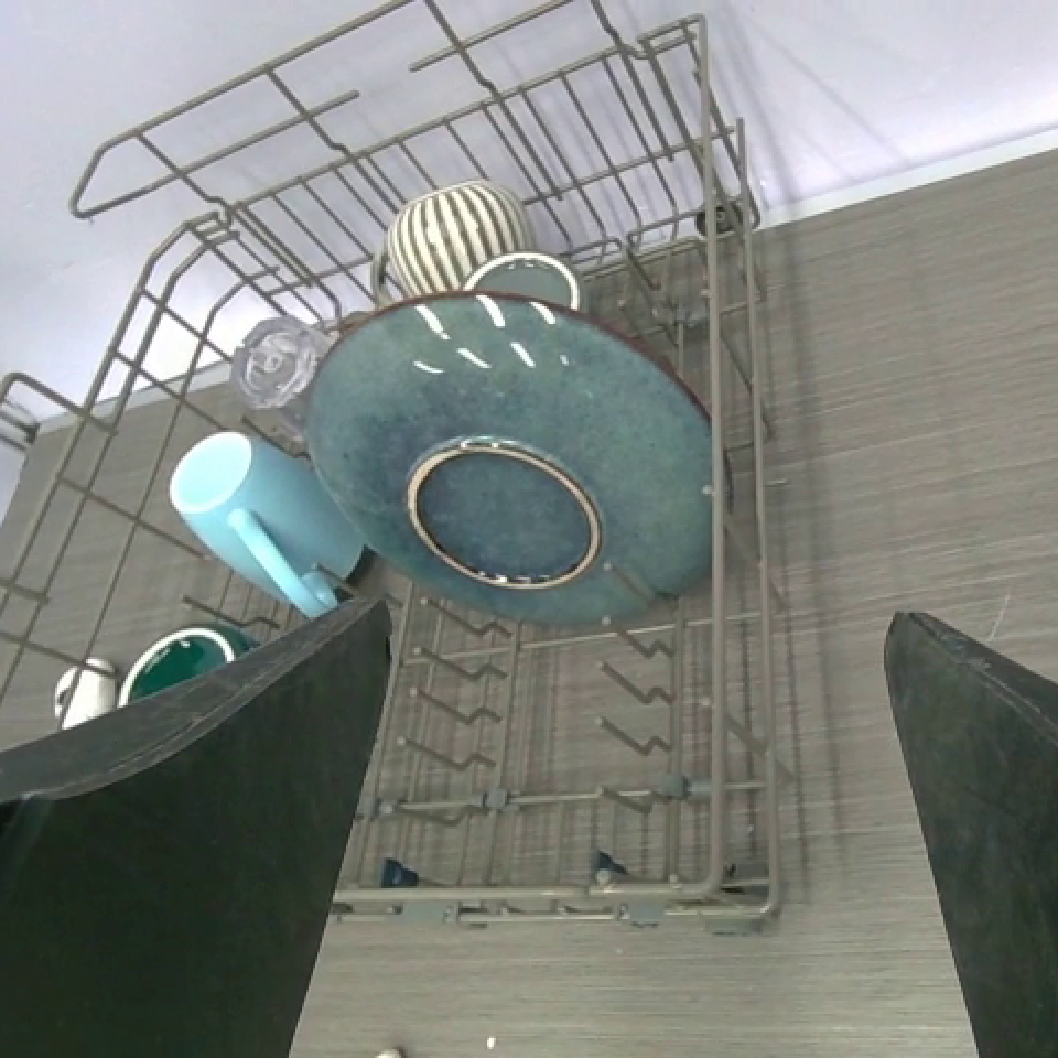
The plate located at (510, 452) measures 7.5 inches across.
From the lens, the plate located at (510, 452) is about 14.7 inches away.
